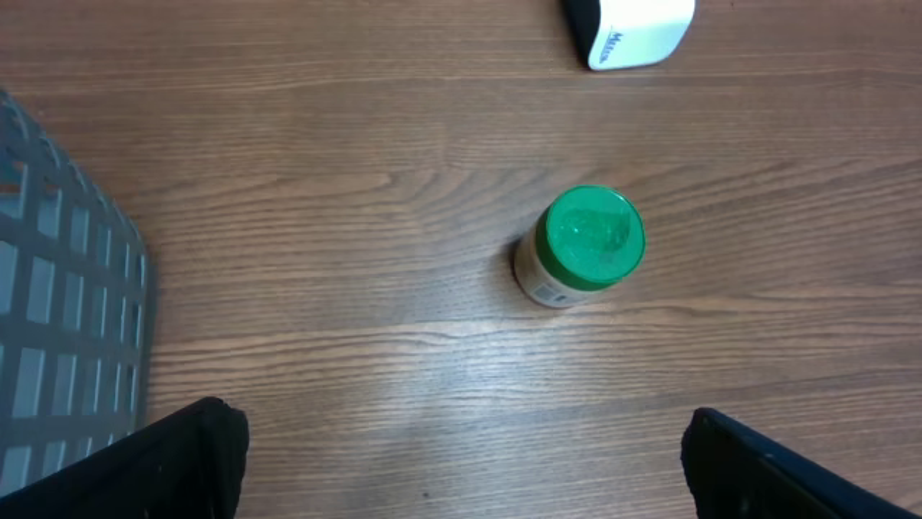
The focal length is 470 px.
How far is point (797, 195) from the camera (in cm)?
42.2
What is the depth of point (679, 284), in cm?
38.1
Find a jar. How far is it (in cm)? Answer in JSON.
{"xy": [581, 247], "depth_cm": 28.6}
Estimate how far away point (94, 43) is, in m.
0.37
